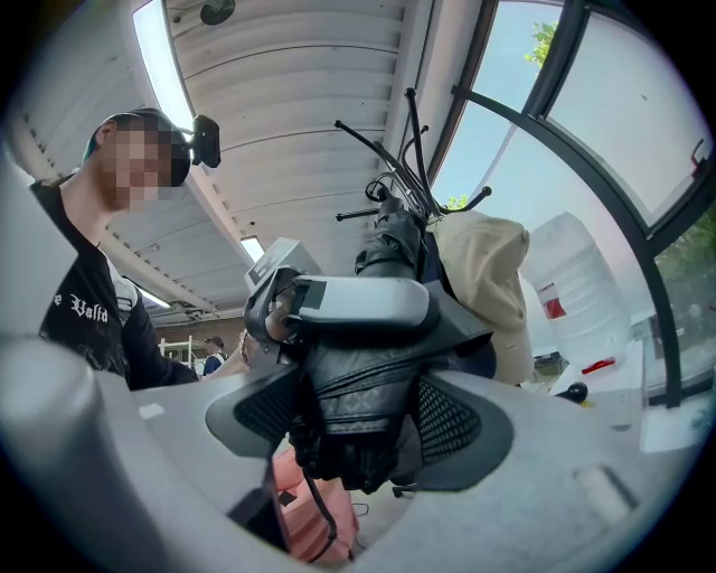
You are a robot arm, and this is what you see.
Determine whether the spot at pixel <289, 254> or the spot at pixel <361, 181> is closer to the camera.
the spot at pixel <289, 254>
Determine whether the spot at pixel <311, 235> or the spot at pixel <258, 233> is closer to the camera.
the spot at pixel <258, 233>
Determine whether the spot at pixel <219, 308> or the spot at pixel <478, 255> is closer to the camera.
the spot at pixel <478, 255>
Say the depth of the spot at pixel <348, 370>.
0.09 m
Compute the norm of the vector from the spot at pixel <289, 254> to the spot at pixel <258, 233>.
2.34 m
